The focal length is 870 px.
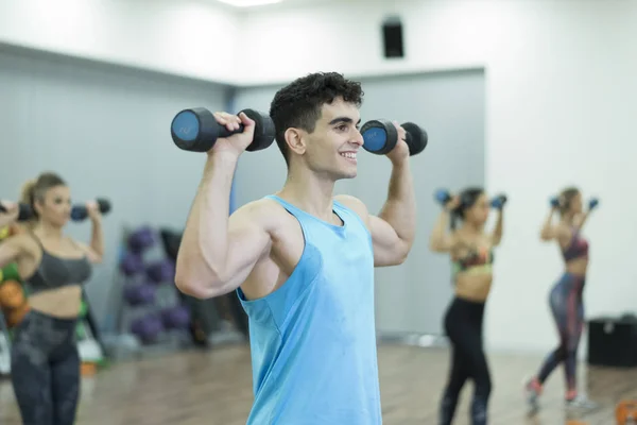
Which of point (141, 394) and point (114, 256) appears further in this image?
point (114, 256)

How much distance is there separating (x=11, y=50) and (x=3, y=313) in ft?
6.97

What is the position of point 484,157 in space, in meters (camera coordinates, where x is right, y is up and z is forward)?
(1.57, 0.52, 8.28)

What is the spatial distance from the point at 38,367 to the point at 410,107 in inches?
221

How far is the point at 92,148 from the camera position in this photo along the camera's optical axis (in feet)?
26.1

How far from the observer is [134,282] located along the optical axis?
26.1ft

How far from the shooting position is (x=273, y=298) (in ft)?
5.94

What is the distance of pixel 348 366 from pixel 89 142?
6.49 m

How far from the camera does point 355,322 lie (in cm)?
188

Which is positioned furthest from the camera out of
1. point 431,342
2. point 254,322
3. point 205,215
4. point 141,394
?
point 431,342

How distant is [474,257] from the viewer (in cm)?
465

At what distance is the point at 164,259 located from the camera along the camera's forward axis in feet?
26.7

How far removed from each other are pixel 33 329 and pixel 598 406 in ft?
11.6

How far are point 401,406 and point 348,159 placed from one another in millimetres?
3864

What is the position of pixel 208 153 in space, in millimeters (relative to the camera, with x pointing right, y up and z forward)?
(-203, 109, 1616)

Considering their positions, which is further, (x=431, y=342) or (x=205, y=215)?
(x=431, y=342)

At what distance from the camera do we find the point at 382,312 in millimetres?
8867

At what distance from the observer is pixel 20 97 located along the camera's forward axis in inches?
286

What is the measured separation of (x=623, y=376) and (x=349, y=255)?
5.44 m

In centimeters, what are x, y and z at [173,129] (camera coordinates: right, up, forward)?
(-26, 15, 158)

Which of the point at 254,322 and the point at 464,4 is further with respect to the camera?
the point at 464,4

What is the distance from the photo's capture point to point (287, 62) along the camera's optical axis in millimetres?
9273

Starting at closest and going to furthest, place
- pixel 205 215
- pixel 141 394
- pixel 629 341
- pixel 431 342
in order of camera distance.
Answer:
pixel 205 215 → pixel 141 394 → pixel 629 341 → pixel 431 342
